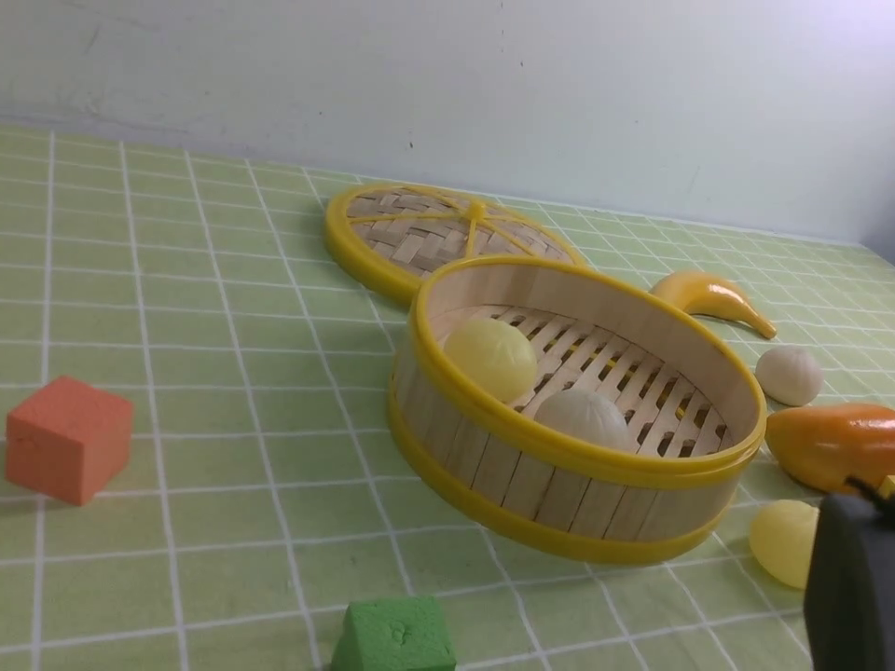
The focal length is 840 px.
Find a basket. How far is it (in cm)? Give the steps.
Location: (600, 504)
Edge pixels: (403, 343), (736, 480)
Size in pixels = sqrt((736 - 403)^2 + (480 - 343)^2) = 360 px
Physical size: about 19.4 cm
Depth = focal length * physical size / size in pixels = 840 * 19.4 / 360 = 45.3 cm
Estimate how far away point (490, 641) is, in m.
0.371
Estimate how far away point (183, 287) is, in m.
0.529
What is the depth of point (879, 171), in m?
1.106
